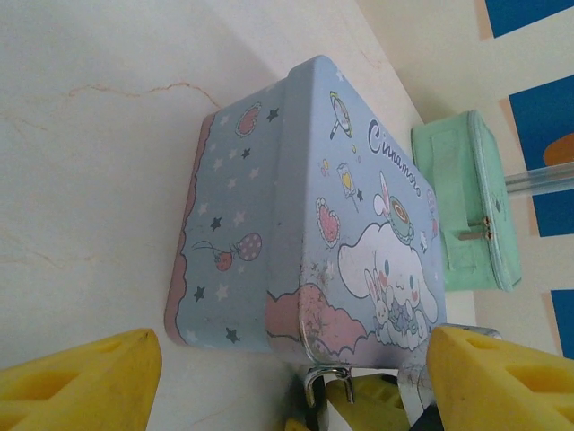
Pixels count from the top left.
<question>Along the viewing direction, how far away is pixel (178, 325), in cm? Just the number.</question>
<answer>14.7</answer>
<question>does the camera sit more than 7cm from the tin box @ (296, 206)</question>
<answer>Yes.</answer>
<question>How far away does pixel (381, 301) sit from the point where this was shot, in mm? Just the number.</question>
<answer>161</answer>
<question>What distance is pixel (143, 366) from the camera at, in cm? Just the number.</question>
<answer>8.5</answer>
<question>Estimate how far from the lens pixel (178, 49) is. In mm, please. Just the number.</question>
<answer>187</answer>
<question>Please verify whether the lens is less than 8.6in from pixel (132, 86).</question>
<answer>Yes.</answer>
